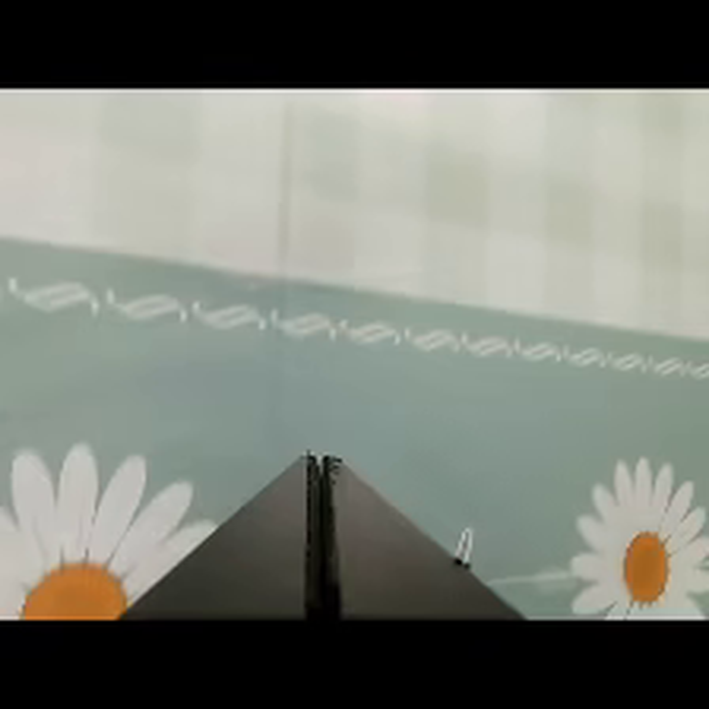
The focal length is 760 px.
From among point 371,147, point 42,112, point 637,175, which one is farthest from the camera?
point 637,175

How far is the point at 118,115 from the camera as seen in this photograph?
29.6 cm

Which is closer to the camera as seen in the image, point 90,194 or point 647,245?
point 90,194

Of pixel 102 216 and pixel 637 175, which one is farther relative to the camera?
pixel 637 175

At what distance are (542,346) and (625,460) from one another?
0.088 m

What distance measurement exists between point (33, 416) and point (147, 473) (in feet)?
0.157

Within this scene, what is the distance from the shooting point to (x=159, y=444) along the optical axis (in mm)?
300

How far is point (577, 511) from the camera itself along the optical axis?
41.1 cm

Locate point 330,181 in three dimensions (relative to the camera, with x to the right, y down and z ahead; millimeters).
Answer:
(0, -84, 343)

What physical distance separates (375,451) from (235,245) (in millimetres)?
112

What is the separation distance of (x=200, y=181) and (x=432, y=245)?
0.119 m

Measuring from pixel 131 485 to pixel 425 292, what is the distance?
165 millimetres

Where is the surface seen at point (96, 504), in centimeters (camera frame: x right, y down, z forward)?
(-8.8, 5.2, 28.6)

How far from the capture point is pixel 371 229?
354 mm

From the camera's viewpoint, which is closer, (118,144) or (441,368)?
(118,144)

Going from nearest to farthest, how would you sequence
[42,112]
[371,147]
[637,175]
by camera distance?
[42,112] → [371,147] → [637,175]

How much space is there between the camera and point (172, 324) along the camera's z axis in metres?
0.304

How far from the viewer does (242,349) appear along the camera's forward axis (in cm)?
31.9

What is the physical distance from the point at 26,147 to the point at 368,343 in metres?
0.163

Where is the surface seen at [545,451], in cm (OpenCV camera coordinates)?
(11.4, 4.5, 40.2)

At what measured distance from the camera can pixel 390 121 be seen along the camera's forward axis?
1.184 feet

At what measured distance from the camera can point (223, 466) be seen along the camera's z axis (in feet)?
1.025

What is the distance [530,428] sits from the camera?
1.305 feet
